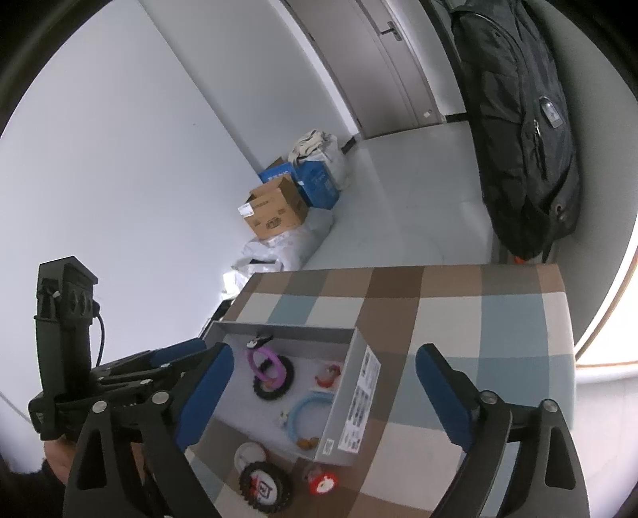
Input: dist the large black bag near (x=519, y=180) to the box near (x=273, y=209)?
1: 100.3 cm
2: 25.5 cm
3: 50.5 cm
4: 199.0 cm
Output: 1
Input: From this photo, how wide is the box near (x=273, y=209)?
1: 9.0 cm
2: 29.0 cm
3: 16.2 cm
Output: 2
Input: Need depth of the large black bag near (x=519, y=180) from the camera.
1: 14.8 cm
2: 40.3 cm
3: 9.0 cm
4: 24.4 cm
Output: 4
